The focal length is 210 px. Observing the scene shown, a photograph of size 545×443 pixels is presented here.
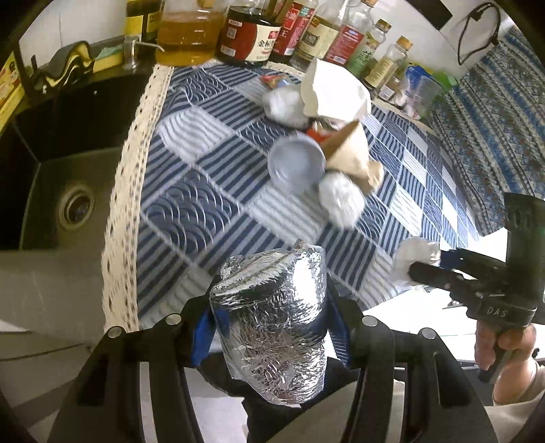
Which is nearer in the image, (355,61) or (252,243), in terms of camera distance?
(252,243)

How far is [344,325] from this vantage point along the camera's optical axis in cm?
7.5

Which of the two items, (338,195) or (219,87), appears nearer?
(338,195)

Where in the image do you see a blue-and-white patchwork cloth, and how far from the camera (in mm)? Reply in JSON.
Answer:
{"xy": [211, 163], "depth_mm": 209}

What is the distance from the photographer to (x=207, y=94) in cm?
24.5

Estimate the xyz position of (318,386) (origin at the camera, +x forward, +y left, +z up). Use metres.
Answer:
(0.085, -0.024, -0.083)

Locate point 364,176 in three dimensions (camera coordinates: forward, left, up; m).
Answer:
(0.215, -0.102, 0.057)

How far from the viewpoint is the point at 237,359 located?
82 mm

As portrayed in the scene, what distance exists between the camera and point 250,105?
262mm

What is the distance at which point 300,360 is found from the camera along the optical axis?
8.1 cm

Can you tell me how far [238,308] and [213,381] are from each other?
18.96 inches

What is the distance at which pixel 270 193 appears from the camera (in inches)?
8.62

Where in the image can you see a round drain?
[76,207]

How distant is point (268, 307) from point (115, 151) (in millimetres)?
496

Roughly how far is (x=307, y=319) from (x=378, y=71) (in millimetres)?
524

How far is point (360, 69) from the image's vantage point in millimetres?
366

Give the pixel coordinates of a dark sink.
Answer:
[51, 190]

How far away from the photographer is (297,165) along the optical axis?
0.203m

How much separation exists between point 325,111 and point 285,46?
9.47 inches

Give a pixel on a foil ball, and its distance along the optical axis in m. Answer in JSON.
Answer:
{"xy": [268, 327], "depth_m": 0.077}
